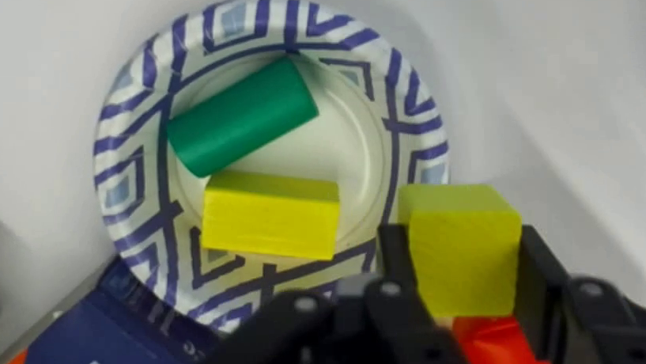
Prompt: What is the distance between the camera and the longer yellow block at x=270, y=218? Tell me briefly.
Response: The depth of the longer yellow block at x=270, y=218 is 26.5 cm.

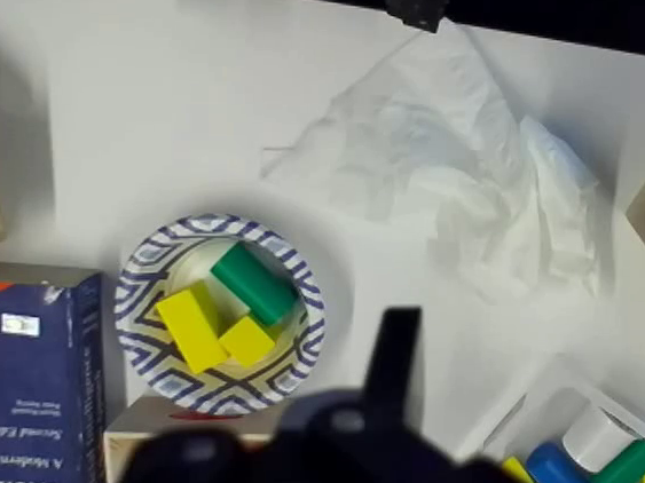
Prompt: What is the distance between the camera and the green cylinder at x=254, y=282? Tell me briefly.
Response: The depth of the green cylinder at x=254, y=282 is 62.4 cm.

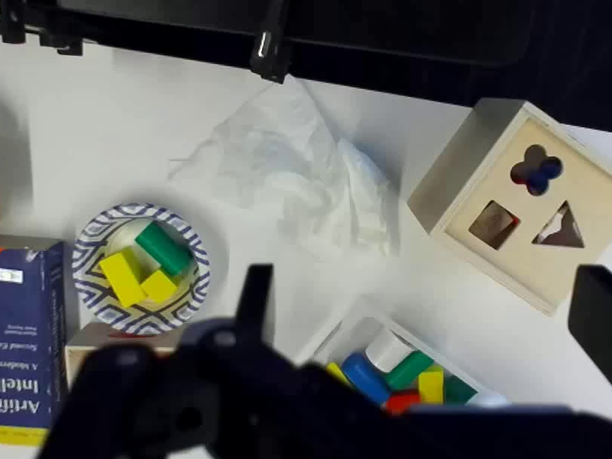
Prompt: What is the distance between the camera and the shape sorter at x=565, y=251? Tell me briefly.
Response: The depth of the shape sorter at x=565, y=251 is 48.8 cm.

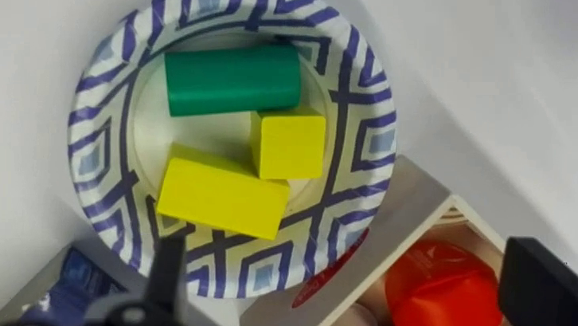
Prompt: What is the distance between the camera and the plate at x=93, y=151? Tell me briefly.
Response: The depth of the plate at x=93, y=151 is 24.2 cm.

